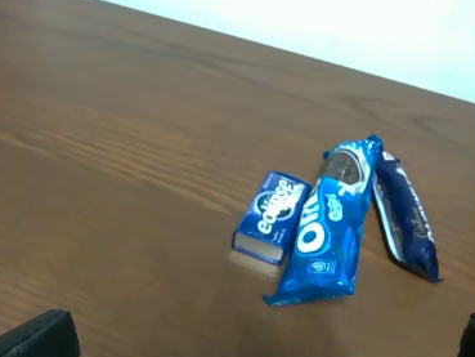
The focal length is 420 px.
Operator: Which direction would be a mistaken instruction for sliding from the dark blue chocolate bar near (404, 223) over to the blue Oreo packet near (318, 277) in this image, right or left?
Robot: Right
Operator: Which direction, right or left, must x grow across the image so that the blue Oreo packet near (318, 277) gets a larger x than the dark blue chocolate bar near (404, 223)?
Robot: Left
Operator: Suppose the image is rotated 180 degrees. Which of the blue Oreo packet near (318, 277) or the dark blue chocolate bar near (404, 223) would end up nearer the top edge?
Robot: The blue Oreo packet
